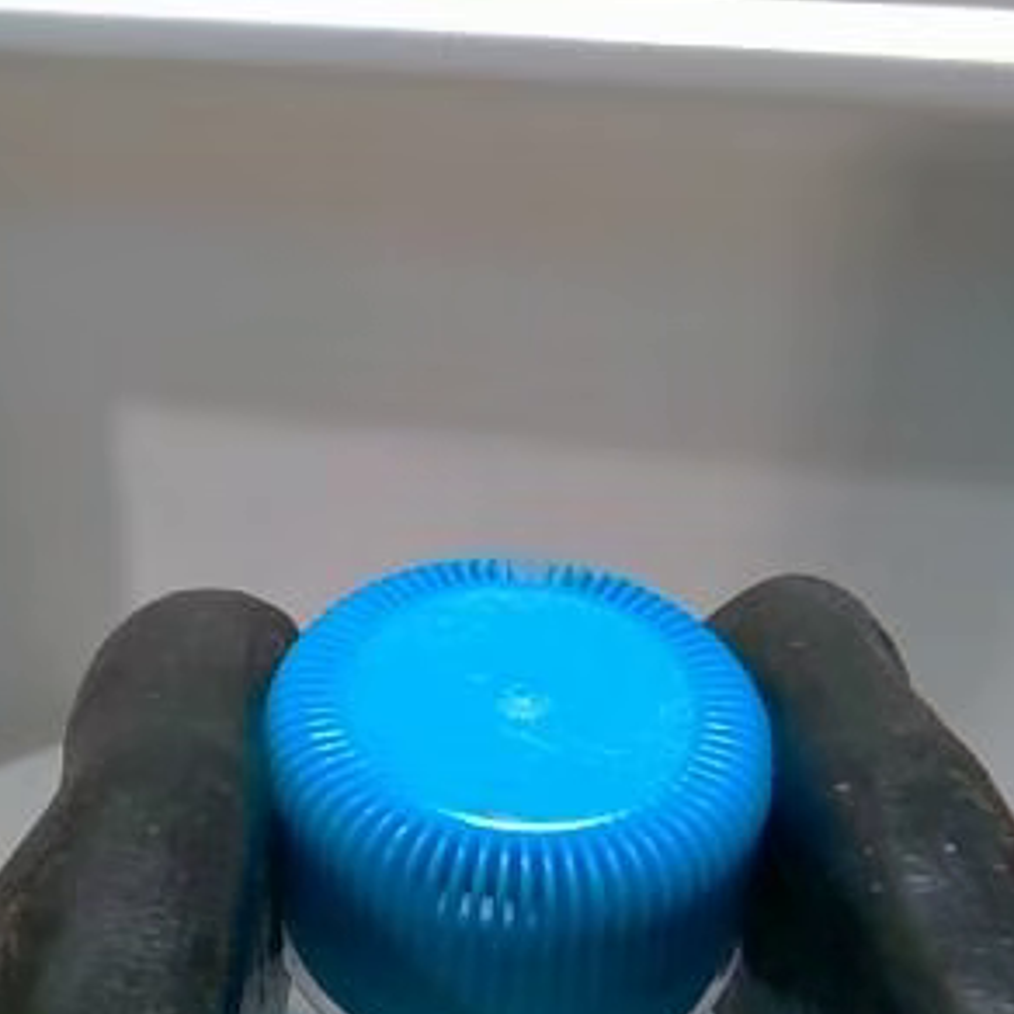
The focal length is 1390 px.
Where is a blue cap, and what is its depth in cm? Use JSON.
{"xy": [515, 751], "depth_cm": 7.7}
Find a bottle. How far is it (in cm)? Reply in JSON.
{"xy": [533, 901], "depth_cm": 7.1}
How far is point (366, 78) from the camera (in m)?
0.232
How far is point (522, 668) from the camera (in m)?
0.082
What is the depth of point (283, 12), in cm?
22.9
